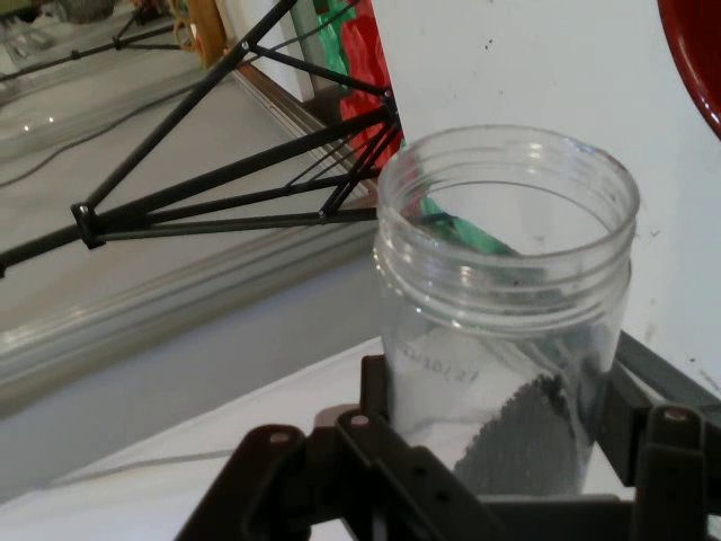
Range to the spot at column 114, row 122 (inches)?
~102.2 inches
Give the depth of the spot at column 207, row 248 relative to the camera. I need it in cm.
~131.3 centimeters
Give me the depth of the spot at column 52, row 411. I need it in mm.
~1002 millimeters
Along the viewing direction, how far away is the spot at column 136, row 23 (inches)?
~138.6 inches
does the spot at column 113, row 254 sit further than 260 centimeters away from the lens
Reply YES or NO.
NO
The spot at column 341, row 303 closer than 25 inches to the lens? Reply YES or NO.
NO
